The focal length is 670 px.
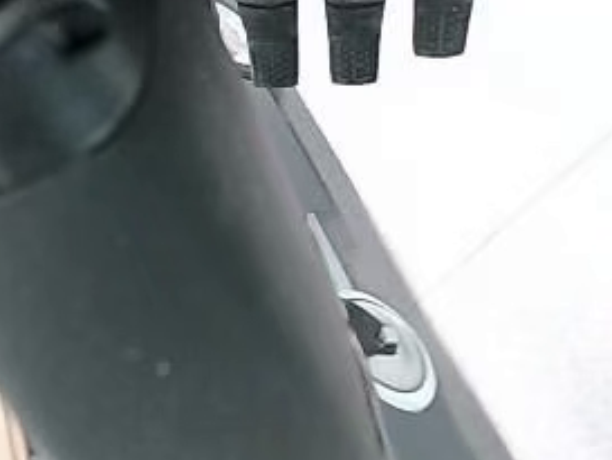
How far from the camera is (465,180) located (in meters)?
0.719

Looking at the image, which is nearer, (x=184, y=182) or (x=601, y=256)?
(x=184, y=182)

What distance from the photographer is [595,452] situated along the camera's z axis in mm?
616

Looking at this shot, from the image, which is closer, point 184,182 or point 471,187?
point 184,182

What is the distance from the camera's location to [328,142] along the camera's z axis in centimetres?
86.7

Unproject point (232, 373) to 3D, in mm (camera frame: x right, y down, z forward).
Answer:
(-8, 14, 70)

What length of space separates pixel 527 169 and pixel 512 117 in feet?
0.186

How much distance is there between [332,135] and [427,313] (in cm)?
25.7

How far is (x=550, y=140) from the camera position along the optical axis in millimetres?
655

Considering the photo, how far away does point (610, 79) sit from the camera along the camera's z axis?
619 millimetres

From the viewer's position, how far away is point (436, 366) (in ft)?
2.382

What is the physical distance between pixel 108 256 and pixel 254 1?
8.7cm

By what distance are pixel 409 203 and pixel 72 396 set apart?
71.5 cm

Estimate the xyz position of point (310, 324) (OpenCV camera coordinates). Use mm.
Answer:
(0, 10, 76)

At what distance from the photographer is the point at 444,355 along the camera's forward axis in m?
0.721

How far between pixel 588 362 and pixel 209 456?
0.610 meters

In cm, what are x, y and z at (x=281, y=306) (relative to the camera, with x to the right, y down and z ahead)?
(-0.3, 0.8, 7.2)

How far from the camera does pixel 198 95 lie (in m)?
0.061

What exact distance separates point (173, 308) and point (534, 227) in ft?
2.102

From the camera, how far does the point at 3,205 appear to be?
54mm
